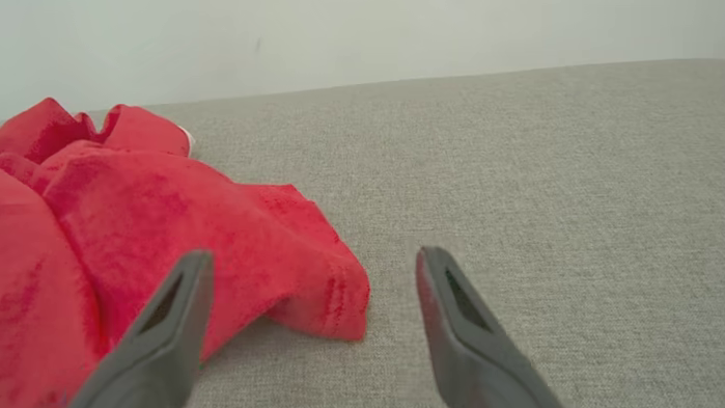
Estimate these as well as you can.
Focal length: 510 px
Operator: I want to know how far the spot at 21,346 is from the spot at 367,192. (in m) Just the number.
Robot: 0.180
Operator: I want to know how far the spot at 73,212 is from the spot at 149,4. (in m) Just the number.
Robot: 0.494
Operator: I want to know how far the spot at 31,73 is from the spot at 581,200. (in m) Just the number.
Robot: 0.688
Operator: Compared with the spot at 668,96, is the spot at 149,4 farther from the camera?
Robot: Yes.
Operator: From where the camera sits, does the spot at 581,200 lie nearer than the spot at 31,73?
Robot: Yes.
